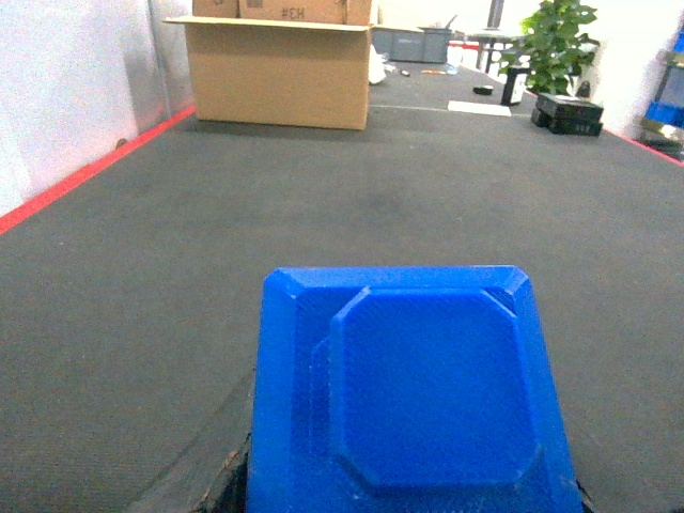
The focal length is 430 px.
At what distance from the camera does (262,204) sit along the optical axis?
2.347 feet

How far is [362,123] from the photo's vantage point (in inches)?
45.56

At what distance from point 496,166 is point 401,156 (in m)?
0.213

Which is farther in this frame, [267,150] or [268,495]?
[267,150]

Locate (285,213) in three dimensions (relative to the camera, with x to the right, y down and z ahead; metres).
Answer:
(-0.105, -0.087, 0.689)

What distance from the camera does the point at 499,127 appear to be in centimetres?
129.3

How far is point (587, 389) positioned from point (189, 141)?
3.091ft

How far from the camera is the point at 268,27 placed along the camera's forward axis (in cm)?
100.5

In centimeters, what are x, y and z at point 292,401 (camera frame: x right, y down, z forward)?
(-0.9, 2.0, 6.3)

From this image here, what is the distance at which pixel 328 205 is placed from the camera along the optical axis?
0.723 m

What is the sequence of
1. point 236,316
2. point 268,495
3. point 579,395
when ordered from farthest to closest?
1. point 236,316
2. point 579,395
3. point 268,495

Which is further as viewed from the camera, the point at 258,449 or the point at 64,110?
the point at 64,110

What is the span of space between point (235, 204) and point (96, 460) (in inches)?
18.42

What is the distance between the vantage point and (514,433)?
0.062m

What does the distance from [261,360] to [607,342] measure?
48.0 cm

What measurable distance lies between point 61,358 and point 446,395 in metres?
0.438

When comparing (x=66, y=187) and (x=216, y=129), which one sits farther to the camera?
(x=216, y=129)

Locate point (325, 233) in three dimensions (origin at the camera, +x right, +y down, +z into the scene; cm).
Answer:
(-3.9, -5.0, 63.5)

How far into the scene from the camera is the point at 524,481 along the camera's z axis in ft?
0.199

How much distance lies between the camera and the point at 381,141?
42.79 inches

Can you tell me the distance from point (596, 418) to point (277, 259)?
389 millimetres

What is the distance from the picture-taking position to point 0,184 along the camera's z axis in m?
0.642

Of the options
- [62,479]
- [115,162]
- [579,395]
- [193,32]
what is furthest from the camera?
[193,32]
